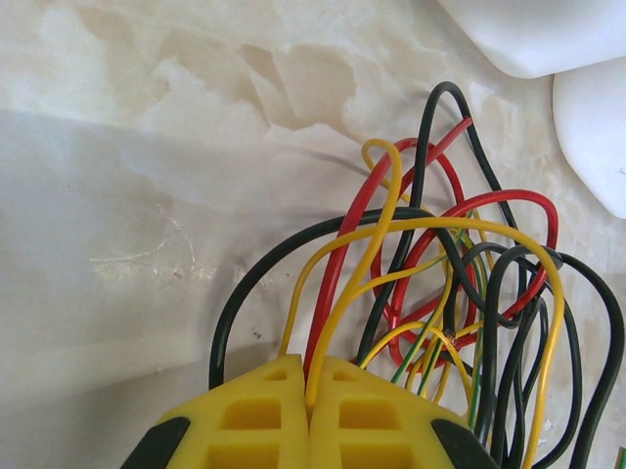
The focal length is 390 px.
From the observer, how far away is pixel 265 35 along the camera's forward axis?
0.102 metres

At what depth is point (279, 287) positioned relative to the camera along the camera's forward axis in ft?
0.336

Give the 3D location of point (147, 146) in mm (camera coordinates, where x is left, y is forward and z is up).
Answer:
(35, 83, 20)

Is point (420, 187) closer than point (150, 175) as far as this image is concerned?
No

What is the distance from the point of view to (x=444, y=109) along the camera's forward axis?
151 millimetres

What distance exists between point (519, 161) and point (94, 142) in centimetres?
18.7

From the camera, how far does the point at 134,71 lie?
0.268 feet

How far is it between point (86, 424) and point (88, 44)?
0.248 feet

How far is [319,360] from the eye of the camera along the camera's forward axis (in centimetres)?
7.4

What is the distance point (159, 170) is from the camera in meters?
0.085

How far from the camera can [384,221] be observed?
0.080 m

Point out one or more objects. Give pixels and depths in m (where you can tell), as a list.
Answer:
- yellow strand [333, 323]
- table [118, 59]: 0.080 m

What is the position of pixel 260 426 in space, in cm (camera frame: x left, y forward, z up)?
(0.9, 7.3, -3.6)

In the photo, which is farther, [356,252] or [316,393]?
[356,252]

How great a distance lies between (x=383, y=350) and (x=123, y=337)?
8.2 cm

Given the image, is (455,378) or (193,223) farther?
(455,378)

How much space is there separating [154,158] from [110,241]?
0.066 ft

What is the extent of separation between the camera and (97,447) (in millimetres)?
75
